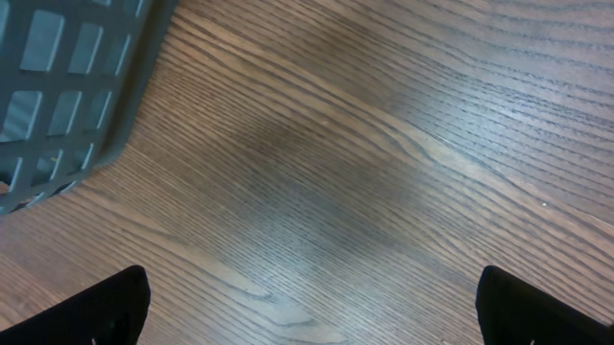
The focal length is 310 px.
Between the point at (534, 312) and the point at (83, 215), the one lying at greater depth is the point at (83, 215).
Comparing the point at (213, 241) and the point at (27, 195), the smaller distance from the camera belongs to the point at (27, 195).
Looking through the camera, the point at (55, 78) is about 14.4 cm away.
